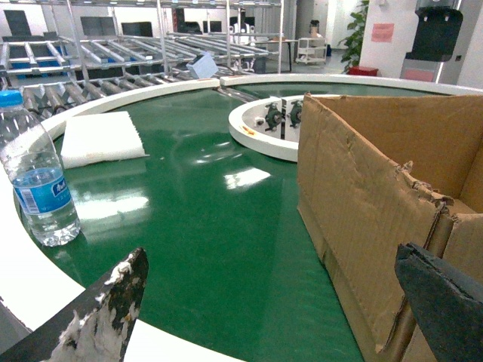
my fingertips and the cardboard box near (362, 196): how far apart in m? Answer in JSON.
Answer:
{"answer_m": 0.194}
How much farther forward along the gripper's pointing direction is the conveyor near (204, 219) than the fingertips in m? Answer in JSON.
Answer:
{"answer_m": 0.340}
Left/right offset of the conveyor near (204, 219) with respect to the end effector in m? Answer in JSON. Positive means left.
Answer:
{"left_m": 0.082}
